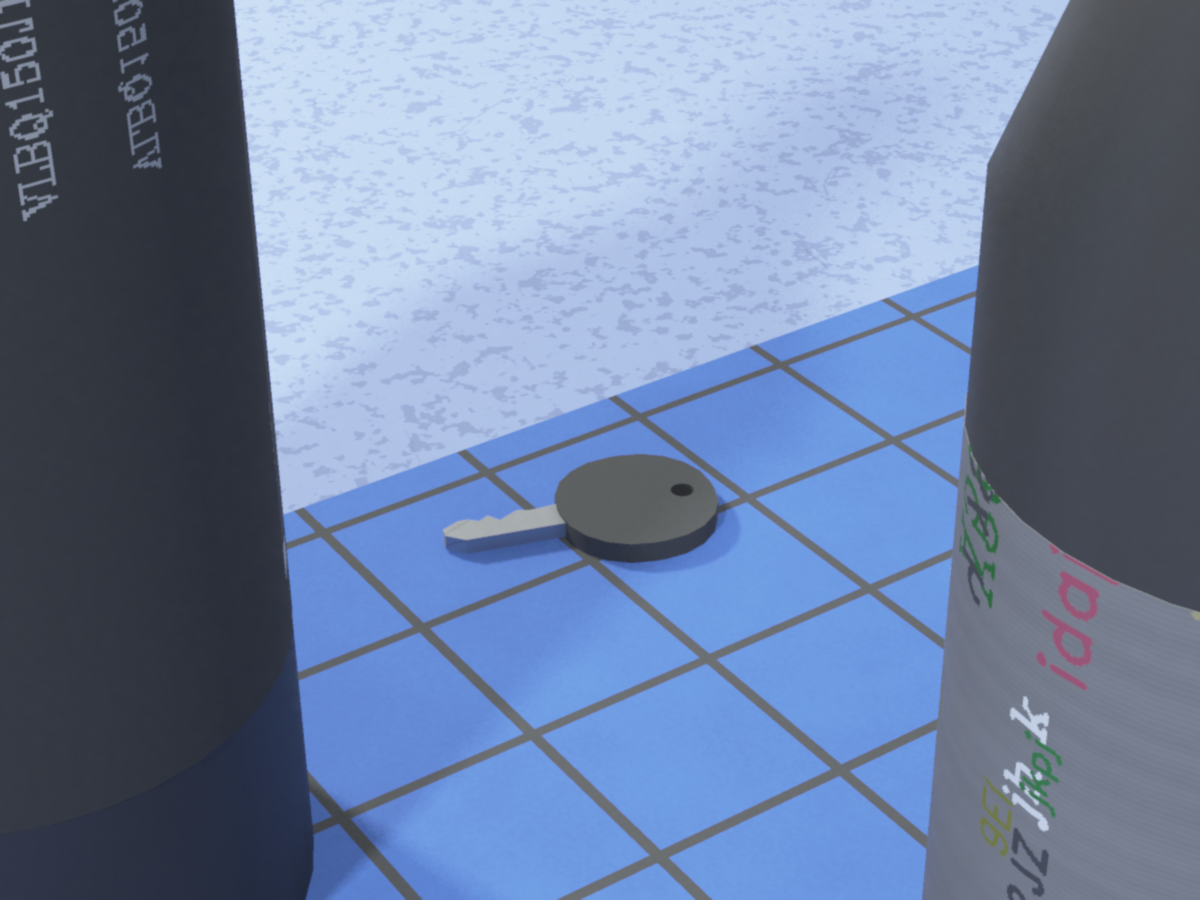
How far is the surface at (x=173, y=475) from where the picture was taken? I need it in cm. Format: JSON -> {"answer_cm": 26.7}
Report the point-to-point distance between the key at (x=609, y=512) and the surface at (x=988, y=823). I need it in cm. Format: JSON -> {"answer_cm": 18.8}
Please compare the surface at (x=1172, y=705) and the key at (x=609, y=512) and say which is nearer to the camera. Format: JSON -> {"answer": "surface at (x=1172, y=705)"}
The surface at (x=94, y=556) — depth? I need it in cm. Format: JSON -> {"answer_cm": 26.3}
Compare the depth of the surface at (x=208, y=295) and the surface at (x=988, y=823). Which is farther? Format: JSON -> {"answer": "surface at (x=208, y=295)"}
Please identify which of the surface at (x=241, y=809) and the surface at (x=1079, y=475) is nearest the camera. Format: JSON -> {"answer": "surface at (x=1079, y=475)"}
Any idea how far the surface at (x=208, y=295) is from the surface at (x=173, y=475)? I need it in cm. Format: JSON -> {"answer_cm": 2.1}
